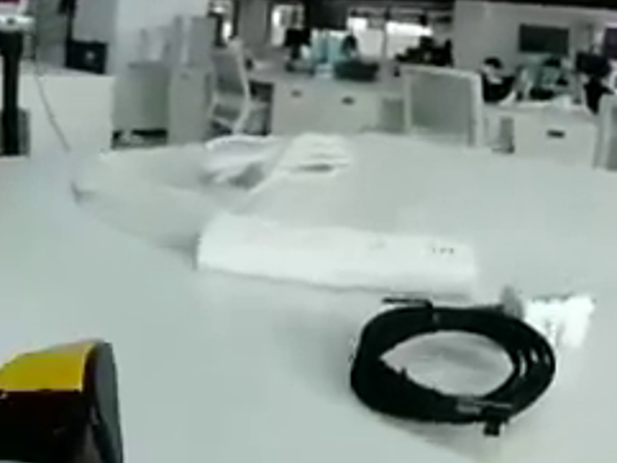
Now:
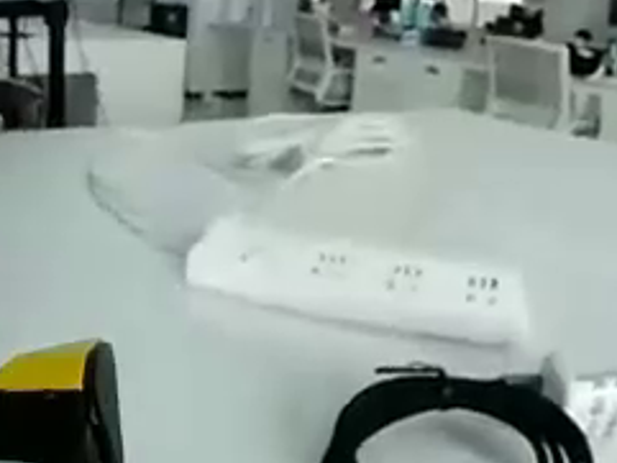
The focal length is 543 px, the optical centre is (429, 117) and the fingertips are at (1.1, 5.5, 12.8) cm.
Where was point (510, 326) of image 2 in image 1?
[463, 288]
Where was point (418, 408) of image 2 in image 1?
[415, 331]
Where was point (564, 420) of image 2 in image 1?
[525, 328]
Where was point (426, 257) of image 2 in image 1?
[392, 236]
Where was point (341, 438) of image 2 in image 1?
[366, 348]
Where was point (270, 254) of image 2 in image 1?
[266, 239]
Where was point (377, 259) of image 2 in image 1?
[355, 239]
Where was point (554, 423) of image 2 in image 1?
[518, 332]
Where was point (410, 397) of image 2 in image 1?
[409, 323]
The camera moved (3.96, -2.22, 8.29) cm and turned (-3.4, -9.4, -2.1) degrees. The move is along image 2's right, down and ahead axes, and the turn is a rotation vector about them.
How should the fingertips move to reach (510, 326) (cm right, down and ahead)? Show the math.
Same point in image 1: (463, 288)
Lens distortion: too large to triangulate
Depth by eye: about 28.9 cm
Right of the camera: about 4.6 cm
Down from the camera: about 11.9 cm
Offset = (right, down, depth) - fingertips = (4.6, 11.9, 28.9) - (1.1, 5.5, 12.8) = (3.5, 6.4, 16.1) cm
Between the fingers? no
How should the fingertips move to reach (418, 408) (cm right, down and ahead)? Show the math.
Same point in image 1: (415, 331)
Lens distortion: too large to triangulate
Depth by eye: about 20.8 cm
Right of the camera: about -0.4 cm
Down from the camera: about 12.4 cm
Offset = (right, down, depth) - fingertips = (-0.4, 12.4, 20.8) - (1.1, 5.5, 12.8) = (-1.5, 6.9, 8.0) cm
Between the fingers? no
